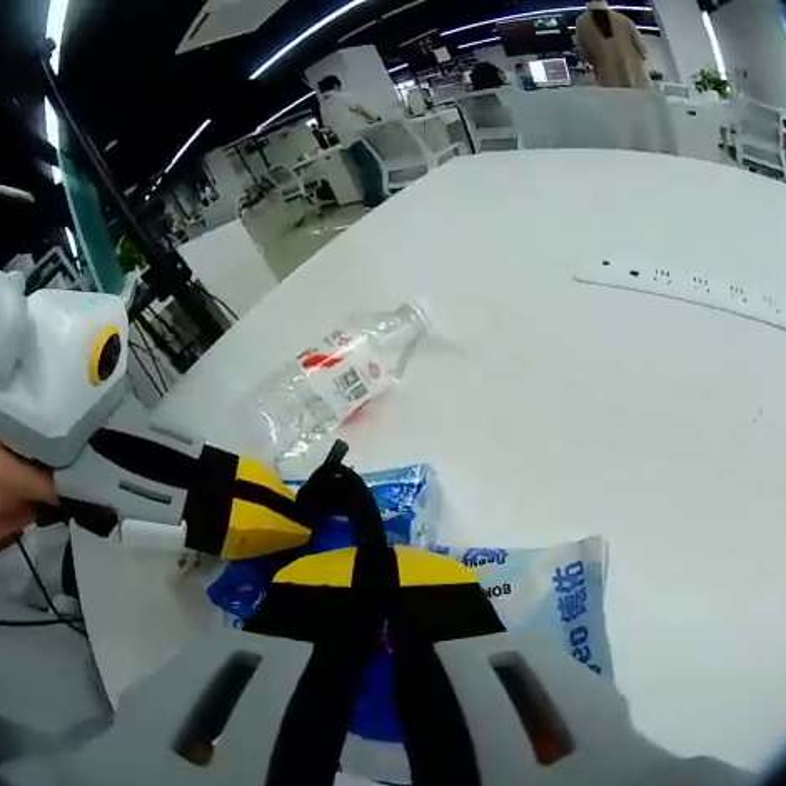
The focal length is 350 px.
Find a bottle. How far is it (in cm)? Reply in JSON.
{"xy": [361, 357], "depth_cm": 24.3}
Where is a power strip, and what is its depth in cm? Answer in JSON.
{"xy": [621, 274], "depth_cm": 25.3}
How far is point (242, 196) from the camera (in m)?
4.460
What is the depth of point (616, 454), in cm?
16.2
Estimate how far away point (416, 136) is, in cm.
172.5
